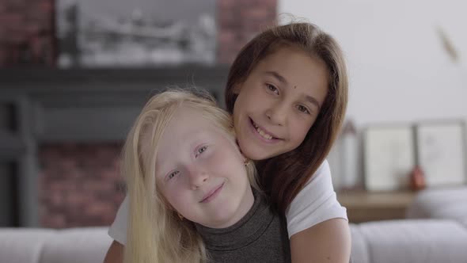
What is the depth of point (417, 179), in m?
3.941
